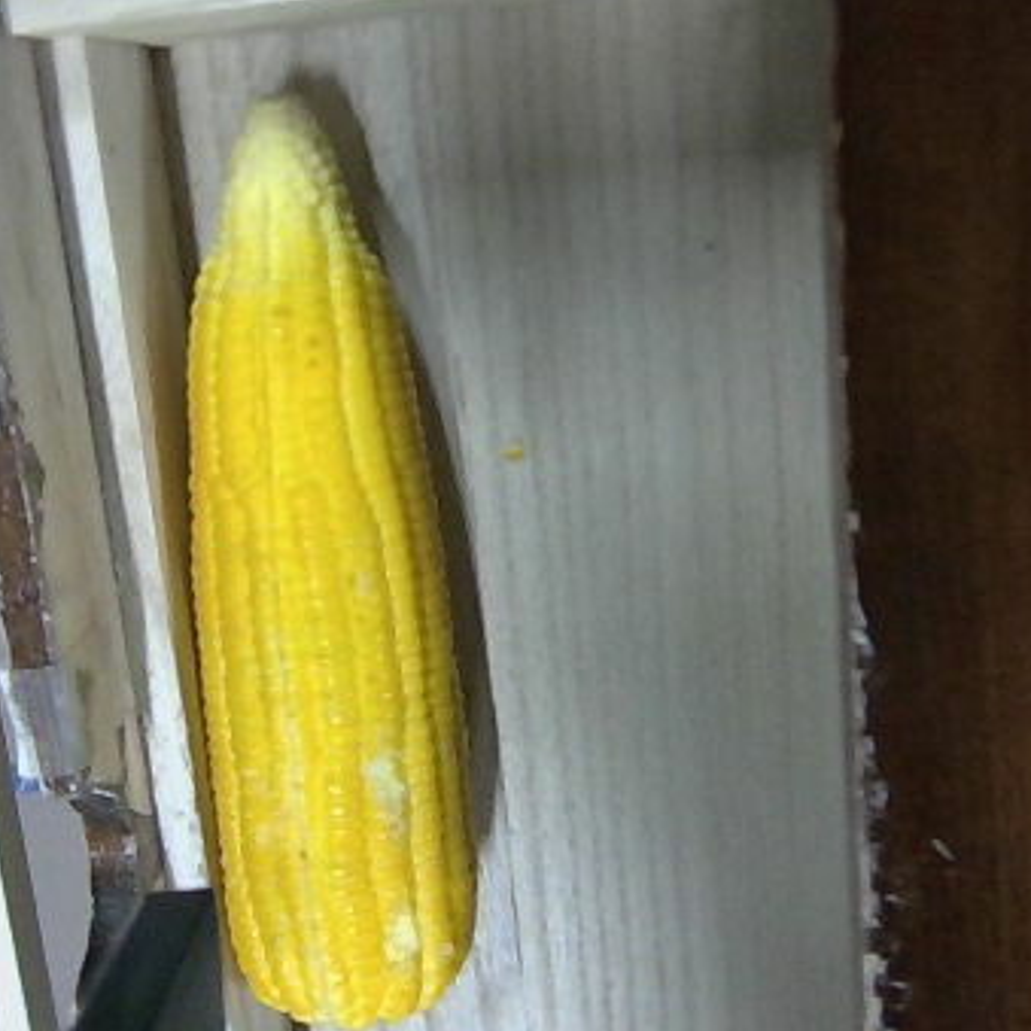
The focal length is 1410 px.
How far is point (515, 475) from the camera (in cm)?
30.5
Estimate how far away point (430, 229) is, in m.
0.295
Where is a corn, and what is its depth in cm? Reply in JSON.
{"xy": [329, 697], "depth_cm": 26.6}
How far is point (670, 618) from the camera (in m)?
0.309
